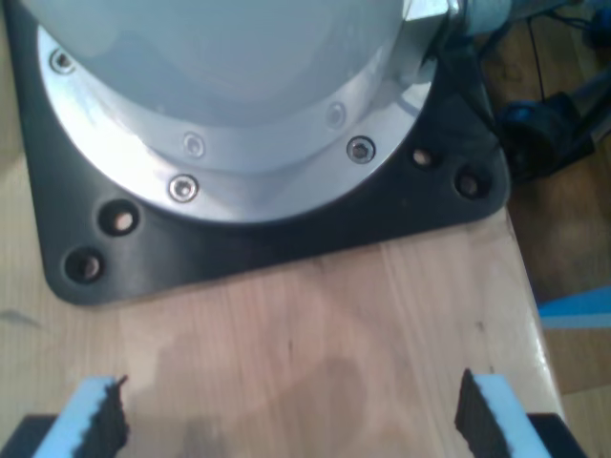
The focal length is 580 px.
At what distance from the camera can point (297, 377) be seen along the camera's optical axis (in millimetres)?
182

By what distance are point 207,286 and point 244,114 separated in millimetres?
93

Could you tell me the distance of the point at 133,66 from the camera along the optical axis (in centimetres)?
8.7

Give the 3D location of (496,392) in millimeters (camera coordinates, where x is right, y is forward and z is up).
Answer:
(38, 117, -32)

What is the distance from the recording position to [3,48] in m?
0.19

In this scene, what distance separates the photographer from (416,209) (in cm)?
18.6

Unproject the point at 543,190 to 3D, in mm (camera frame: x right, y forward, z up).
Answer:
(404, 999, 73)

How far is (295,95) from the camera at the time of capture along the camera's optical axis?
3.97 inches

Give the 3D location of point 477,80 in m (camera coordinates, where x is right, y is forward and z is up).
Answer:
(0.056, 0.191, 0.050)

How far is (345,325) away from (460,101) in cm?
8.2

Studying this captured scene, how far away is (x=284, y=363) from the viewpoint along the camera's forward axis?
0.598 ft

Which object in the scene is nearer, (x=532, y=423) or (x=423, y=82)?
(x=532, y=423)

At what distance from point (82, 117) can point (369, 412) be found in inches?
4.90

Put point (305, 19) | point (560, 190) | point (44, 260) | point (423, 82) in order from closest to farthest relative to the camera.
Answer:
point (305, 19) < point (423, 82) < point (44, 260) < point (560, 190)

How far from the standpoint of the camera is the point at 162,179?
15.2 centimetres

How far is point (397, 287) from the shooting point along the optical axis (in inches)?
7.35

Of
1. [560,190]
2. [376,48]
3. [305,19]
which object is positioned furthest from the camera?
[560,190]

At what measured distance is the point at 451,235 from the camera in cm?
18.9

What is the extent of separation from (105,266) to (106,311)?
1.4 centimetres

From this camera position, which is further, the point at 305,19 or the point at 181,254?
the point at 181,254

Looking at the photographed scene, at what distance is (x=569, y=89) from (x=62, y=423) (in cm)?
106.3

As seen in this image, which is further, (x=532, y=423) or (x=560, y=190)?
(x=560, y=190)
